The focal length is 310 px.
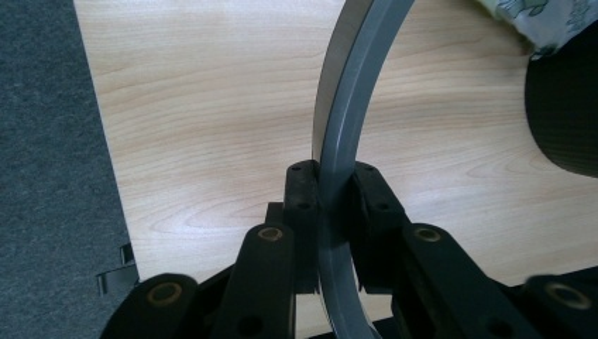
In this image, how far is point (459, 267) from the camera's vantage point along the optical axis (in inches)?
2.38

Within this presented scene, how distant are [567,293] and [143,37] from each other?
281 mm

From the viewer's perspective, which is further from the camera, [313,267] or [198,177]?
[198,177]

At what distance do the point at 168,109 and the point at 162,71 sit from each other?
0.030m

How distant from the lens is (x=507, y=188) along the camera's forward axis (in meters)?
0.323

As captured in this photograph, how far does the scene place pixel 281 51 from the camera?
25.9 centimetres

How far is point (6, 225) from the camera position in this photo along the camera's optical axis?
0.804m

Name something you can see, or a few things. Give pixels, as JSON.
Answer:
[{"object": "grey ring", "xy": [353, 106]}]

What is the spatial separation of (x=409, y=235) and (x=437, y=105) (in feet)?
0.847

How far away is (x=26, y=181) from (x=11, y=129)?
13.6cm

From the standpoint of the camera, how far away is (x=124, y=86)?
0.241 m

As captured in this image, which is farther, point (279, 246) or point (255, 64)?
point (255, 64)

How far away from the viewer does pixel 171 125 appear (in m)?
0.252

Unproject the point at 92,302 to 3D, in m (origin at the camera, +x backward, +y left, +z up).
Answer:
(-0.880, 0.600, -0.384)

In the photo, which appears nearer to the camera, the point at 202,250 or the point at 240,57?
the point at 240,57

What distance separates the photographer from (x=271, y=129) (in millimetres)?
268

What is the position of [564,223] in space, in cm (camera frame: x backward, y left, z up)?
(-34.5, -30.2, -6.1)

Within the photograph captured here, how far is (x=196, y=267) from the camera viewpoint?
27.5 centimetres
